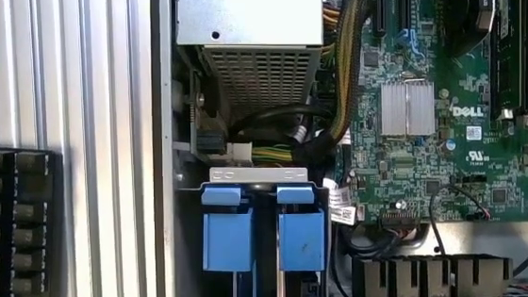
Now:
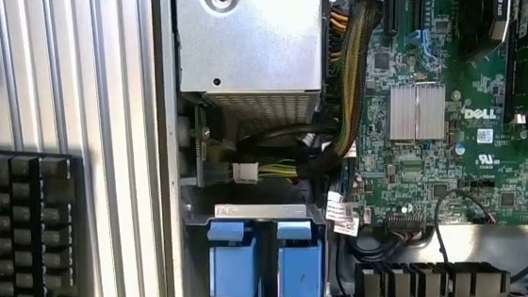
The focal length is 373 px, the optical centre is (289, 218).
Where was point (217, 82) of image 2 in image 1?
[215, 35]
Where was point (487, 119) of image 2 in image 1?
[475, 116]
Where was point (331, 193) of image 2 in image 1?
[326, 180]
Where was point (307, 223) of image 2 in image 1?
[309, 188]
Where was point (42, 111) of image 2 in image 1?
[22, 108]
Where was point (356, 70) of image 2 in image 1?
[351, 50]
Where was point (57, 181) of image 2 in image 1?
[33, 178]
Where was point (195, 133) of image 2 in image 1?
[190, 98]
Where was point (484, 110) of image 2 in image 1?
[471, 108]
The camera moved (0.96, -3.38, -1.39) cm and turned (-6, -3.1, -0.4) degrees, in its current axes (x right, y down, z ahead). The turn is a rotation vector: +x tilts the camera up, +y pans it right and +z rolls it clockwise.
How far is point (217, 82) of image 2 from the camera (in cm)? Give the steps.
Match in image 1: (215, 35)
Lens distortion: small
Without the rotation = (215, 35) rotated by (6, 3.1, 0.4) degrees = (233, -15)
Disparity in y = -15 − 82 = -97 px
Pixels from centre = -15 − 218 = -233 px
Depth = (focal length × move down − pixels from centre × move ahead) ÷ disparity = (373 × (-3.38) − (-233) × (-1.39)) ÷ (-97) = (-1260.74 − 323.87) ÷ (-97) = -1584.61 ÷ (-97) = 16.3 cm
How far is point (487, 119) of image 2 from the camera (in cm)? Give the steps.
Match in image 1: (475, 116)
Lens distortion: small
Without the rotation = (475, 116) rotated by (6, 3.1, 0.4) degrees = (509, 70)
Disparity in y = 70 − 119 = -49 px
Pixels from centre = 70 − 218 = -148 px
Depth = (focal length × move down − pixels from centre × move ahead) ÷ disparity = (373 × (-3.38) − (-148) × (-1.39)) ÷ (-49) = (-1260.74 − 205.72) ÷ (-49) = -1466.46 ÷ (-49) = 29.9 cm
